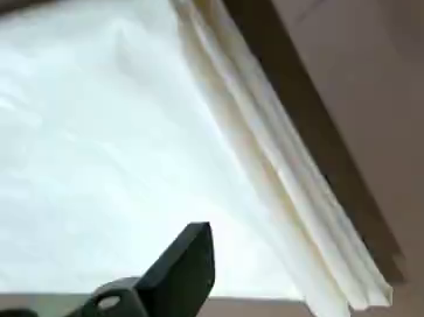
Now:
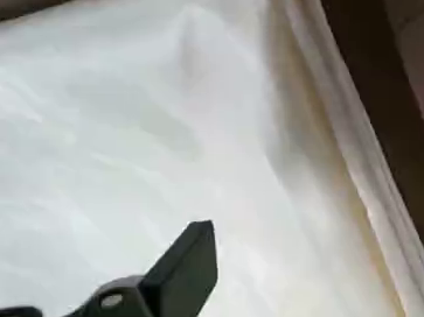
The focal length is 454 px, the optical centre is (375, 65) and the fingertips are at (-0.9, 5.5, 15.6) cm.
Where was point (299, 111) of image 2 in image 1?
[213, 99]
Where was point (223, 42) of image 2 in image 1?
[147, 47]
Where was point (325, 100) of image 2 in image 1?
[233, 91]
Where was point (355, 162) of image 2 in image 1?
[264, 134]
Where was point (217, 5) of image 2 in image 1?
[138, 18]
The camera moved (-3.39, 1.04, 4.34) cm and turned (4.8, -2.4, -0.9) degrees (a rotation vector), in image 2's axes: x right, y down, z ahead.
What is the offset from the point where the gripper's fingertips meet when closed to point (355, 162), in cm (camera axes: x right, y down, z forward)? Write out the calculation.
Match in image 1: (264, 134)
Lens distortion: small
Corrected for the turn = (264, 134) rotated by (-4.8, 2.4, 0.9) degrees = (281, 171)
Shift in x = 281 − 355 = -74 px
Pixels from centre = 281 − 375 = -94 px
Depth = (focal length × move right − pixels from centre × move ahead) / shift = (454 × (-3.39) − (-94) × 4.34) / (-74) = (-1539.06 − (-407.96)) / (-74) = -1131.1 / (-74) = 15.3 cm
Right of the camera = (x − centre x) × depth / focal length = (355 − 375) × 15.3 / 454 = -0.7 cm
Down from the camera = (y − centre y) × depth / focal length = (162 − 65) × 15.3 / 454 = 3.3 cm
From the fingertips = (right, down, depth) − fingertips = (-0.7, 3.3, 15.3) − (-0.9, 5.5, 15.6) = (0.2, -2.2, -0.3) cm
Would the fingertips close on that exact spot? no
